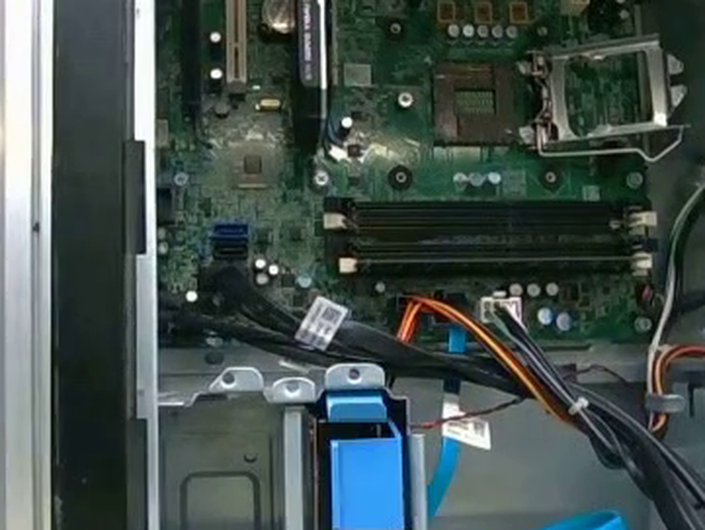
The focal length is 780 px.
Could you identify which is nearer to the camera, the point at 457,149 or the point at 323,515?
the point at 323,515

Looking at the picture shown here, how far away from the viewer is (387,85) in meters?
0.386

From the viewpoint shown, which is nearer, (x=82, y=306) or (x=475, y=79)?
(x=82, y=306)

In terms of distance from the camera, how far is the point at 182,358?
14.27 inches

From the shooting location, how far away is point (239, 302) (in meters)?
0.310

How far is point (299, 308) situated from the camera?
0.362 meters

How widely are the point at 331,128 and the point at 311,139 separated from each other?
0.046 metres

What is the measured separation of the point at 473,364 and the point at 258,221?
0.401ft

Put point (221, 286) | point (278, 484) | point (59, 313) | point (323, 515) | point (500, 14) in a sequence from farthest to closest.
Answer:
point (500, 14), point (278, 484), point (221, 286), point (323, 515), point (59, 313)

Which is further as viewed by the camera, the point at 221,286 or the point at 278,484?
the point at 278,484

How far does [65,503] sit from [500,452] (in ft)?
0.802

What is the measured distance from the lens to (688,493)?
0.294m

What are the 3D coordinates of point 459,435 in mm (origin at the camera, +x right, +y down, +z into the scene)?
(44, 70, 318)

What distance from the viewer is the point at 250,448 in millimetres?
367

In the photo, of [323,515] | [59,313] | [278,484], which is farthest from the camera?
[278,484]

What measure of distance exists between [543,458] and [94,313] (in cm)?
26.2

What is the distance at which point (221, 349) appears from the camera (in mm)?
360

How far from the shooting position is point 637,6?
1.324ft

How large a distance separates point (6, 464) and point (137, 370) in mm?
196

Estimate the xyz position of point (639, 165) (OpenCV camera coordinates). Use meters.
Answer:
(0.142, -0.049, 0.393)

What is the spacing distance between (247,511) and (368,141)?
0.187 metres

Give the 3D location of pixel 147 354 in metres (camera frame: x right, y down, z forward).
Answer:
(-0.056, 0.024, 0.208)

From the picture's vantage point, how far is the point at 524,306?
37.4cm
